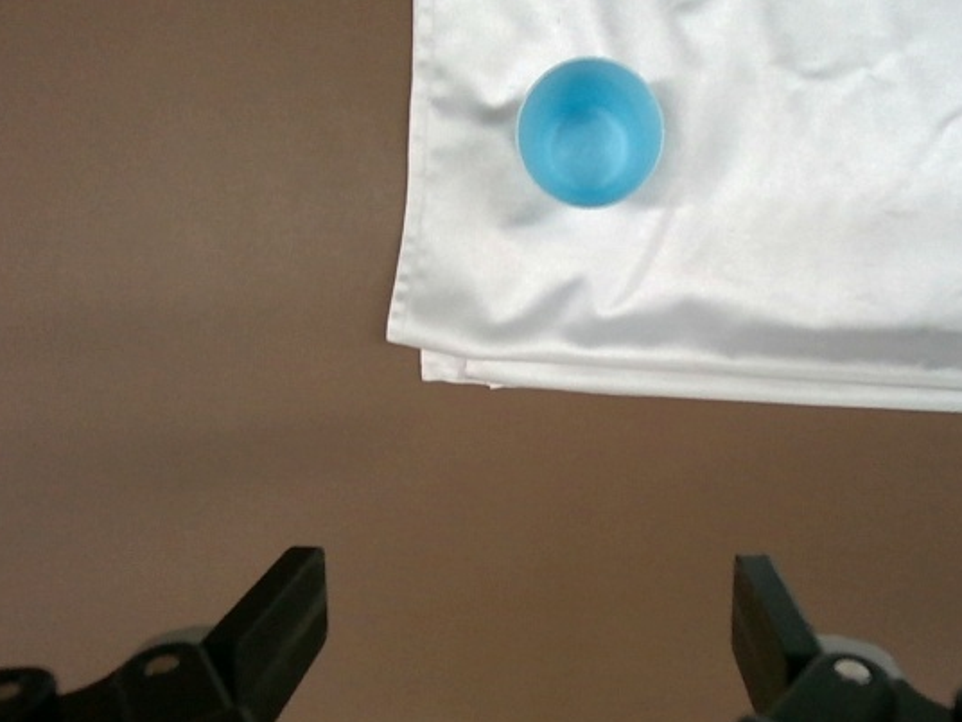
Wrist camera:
(1) gripper left of the cloth at (x=889, y=207)?
[A] Yes [B] No
Solution: [A] Yes
(2) If the robot picked up the cloth at (x=889, y=207), which horizontal direction would it need to carry it to reach the blue cup at (x=591, y=124)?
[A] right [B] left
Solution: [B] left
(3) In the camera frame, which vertical direction should the end effector take to move toward the cloth at (x=889, y=207): up or down?
[A] up [B] down
Solution: [A] up
